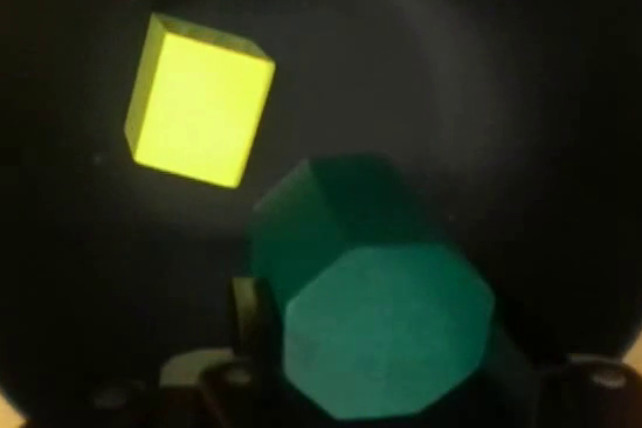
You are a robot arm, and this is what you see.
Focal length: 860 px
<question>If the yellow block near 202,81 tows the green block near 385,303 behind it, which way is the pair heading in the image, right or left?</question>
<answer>left</answer>
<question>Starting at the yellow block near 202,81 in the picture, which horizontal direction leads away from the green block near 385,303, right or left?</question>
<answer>left</answer>
